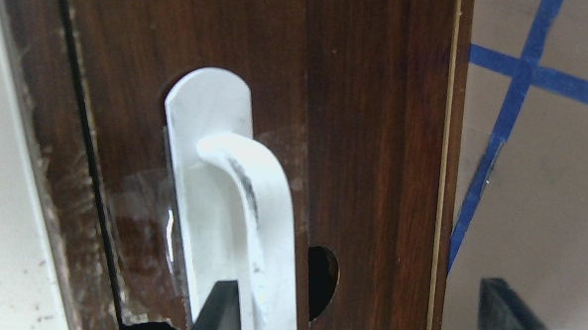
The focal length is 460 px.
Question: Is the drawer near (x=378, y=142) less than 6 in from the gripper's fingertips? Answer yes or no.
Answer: Yes

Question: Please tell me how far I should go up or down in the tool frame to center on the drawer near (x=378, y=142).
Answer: 1.7 in up

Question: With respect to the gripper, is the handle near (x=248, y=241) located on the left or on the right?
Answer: Left

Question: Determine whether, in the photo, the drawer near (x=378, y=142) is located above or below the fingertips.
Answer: Above

